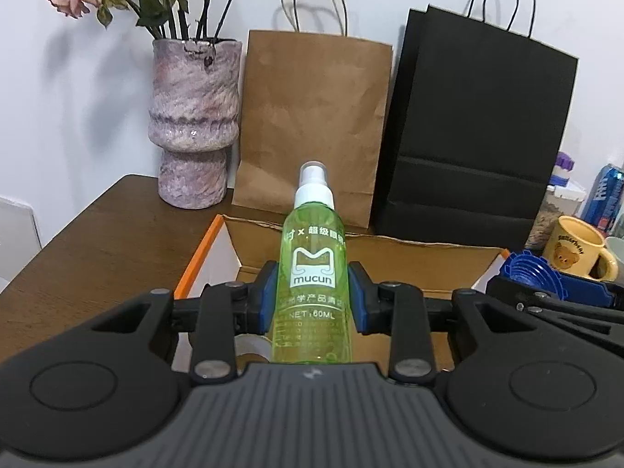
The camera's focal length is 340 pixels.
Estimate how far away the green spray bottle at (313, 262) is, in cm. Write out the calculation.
True size ≈ 2.8 cm
Endpoints: (279, 262), (346, 262)
Size in the image = 346 − 279 = 67 px
Depth = focal length × true size / size in the image = 340 × 2.8 / 67 = 14.2 cm
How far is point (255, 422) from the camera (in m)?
0.045
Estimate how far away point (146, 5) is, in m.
0.355
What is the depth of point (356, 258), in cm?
36.1
